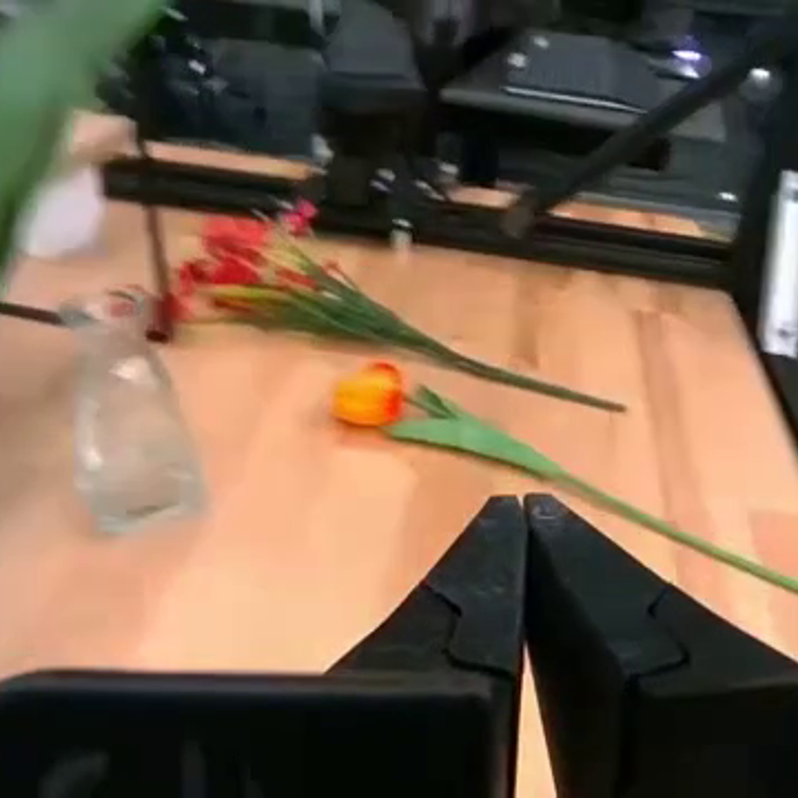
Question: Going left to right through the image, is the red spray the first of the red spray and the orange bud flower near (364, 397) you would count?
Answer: yes

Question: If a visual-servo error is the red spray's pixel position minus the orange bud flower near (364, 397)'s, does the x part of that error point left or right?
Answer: left

